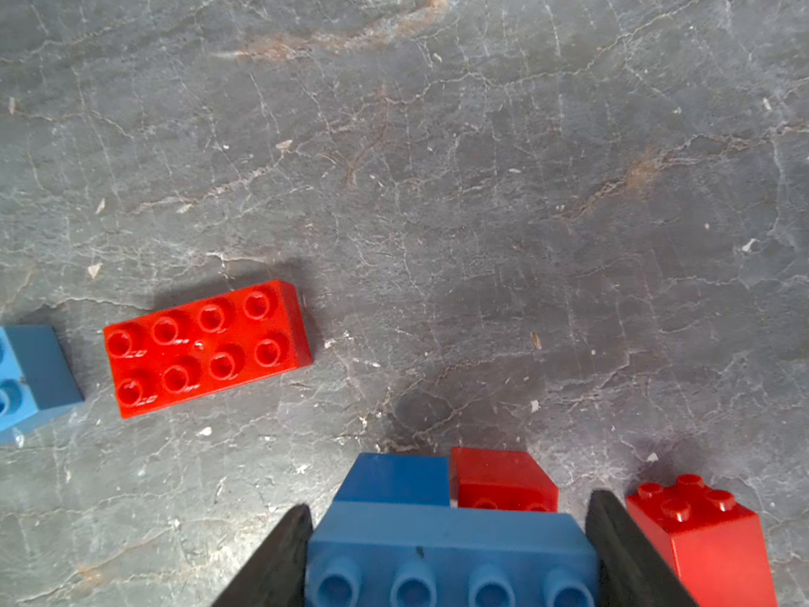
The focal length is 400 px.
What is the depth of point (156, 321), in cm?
14.0
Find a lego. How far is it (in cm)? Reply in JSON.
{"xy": [205, 348], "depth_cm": 14.4}
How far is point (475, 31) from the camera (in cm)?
17.4
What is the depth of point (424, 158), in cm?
17.0
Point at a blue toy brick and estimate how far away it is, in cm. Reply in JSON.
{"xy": [450, 581], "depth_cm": 8.3}
